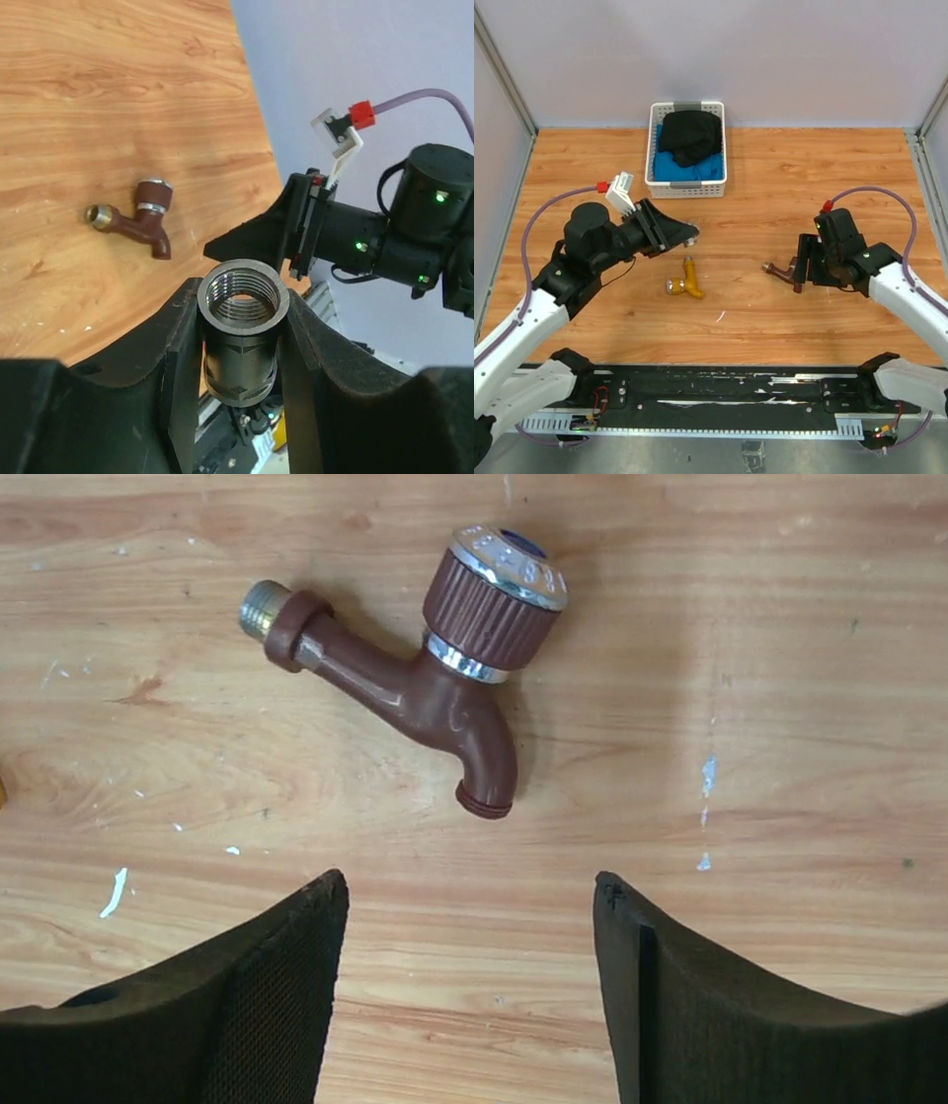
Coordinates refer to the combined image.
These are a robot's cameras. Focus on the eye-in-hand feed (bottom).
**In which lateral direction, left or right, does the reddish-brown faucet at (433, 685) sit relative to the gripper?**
left

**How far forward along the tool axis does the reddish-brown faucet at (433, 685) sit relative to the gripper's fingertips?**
6.8 cm

